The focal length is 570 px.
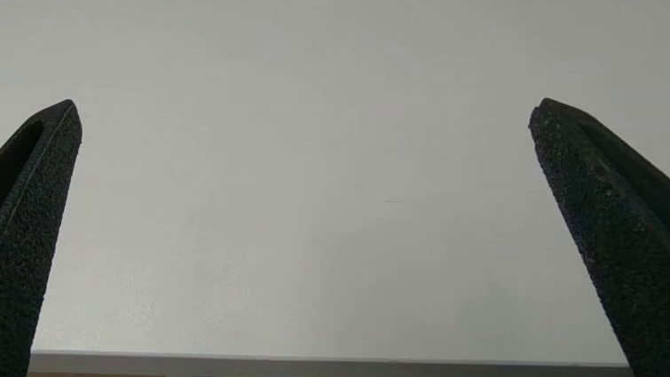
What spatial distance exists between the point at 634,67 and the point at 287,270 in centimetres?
24.6

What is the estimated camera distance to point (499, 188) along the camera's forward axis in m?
0.284

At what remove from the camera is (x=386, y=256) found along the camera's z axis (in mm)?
255

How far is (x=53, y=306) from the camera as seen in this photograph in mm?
225

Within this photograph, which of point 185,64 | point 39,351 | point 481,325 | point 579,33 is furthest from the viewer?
point 579,33

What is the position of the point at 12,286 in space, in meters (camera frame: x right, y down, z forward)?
(-0.048, 0.015, 0.082)

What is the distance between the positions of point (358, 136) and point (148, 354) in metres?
0.148

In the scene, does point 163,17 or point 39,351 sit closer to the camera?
point 39,351

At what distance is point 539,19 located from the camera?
37.9 centimetres

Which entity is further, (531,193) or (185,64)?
(185,64)

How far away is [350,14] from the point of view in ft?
1.218

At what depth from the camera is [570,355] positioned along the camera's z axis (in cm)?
23.4

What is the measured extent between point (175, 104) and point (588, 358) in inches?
8.83

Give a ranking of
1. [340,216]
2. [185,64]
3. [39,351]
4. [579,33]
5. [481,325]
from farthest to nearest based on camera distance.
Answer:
[579,33], [185,64], [340,216], [481,325], [39,351]

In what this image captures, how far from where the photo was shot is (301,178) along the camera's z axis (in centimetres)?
27.9

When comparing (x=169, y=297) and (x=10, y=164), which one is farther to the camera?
(x=169, y=297)

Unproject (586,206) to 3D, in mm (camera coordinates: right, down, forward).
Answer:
(43, 3, 107)

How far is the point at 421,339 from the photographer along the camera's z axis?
23.3 centimetres

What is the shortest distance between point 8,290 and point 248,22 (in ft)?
0.999

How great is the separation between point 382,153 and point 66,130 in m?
0.201

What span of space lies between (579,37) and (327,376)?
267 mm

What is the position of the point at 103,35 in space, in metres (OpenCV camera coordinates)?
(-0.147, -0.097, 0.342)

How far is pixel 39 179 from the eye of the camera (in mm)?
93
